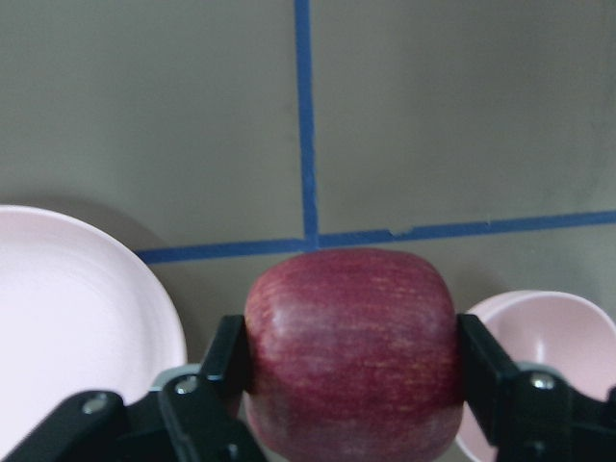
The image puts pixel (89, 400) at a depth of 10.1 centimetres.
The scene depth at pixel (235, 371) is 12.8 centimetres.
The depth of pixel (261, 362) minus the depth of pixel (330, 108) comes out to -15.1 centimetres.
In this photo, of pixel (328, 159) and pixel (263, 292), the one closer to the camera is pixel (263, 292).
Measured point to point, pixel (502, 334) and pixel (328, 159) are 17.8 centimetres apart.
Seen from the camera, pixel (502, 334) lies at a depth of 32.5 centimetres.
